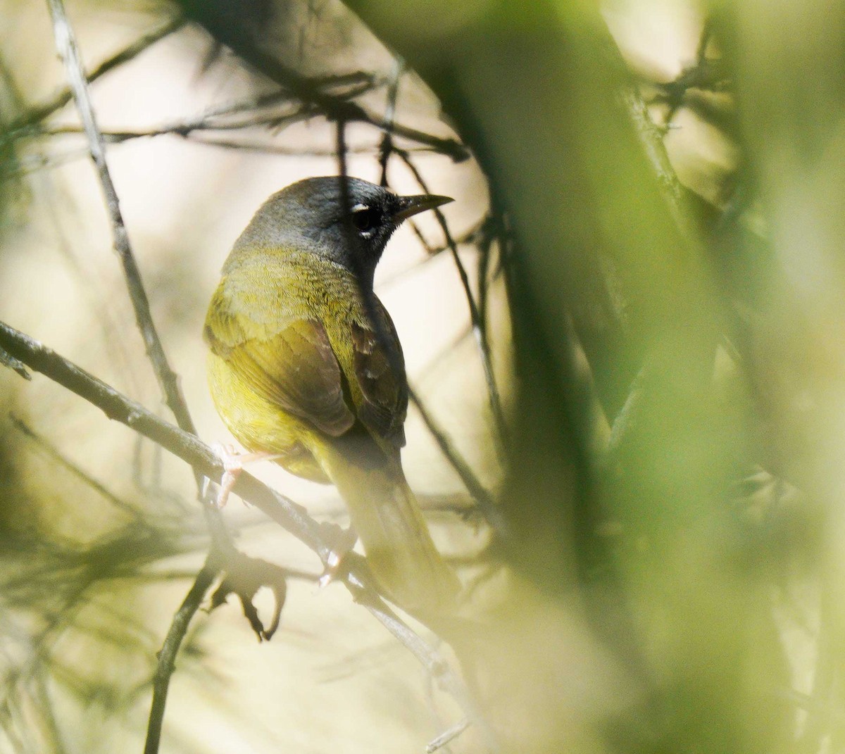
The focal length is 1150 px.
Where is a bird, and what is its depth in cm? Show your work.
Pixel: (325, 369)
Endpoints: (282, 189), (400, 605)
Size in pixels = √((400 - 282)² + (605 - 189)²) = 432 px
Real size ≈ 11.5 cm
Distance = focal length × real size / size in pixels = 1150 × 11.5 / 432 = 30.6 cm
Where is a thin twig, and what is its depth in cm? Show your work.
Pixel: (472, 304)
Endpoints: (405, 152), (504, 441)
Size in pixels = √((504 - 405)² + (441 - 152)²) = 305 px
Real size ≈ 8.1 cm
Distance = focal length × real size / size in pixels = 1150 × 8.1 / 305 = 30.5 cm
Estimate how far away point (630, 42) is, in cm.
29.5
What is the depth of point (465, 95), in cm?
29.5
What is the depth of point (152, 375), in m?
0.29
